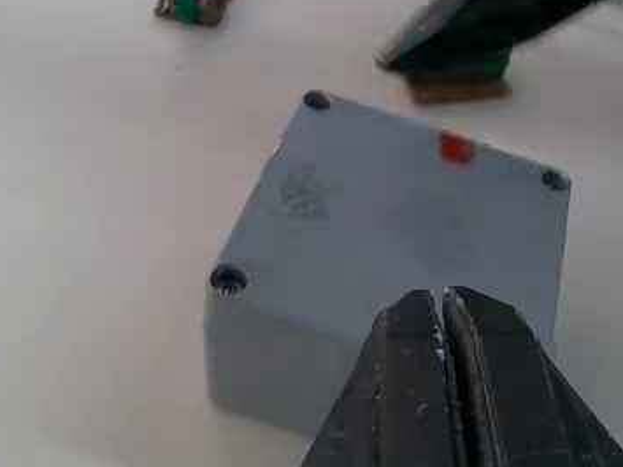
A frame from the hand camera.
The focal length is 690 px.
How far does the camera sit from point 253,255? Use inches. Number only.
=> 5
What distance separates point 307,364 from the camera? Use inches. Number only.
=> 5
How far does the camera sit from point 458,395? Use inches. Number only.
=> 3
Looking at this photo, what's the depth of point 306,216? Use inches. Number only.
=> 6
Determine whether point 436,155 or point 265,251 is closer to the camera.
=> point 265,251
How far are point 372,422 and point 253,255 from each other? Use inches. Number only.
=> 3
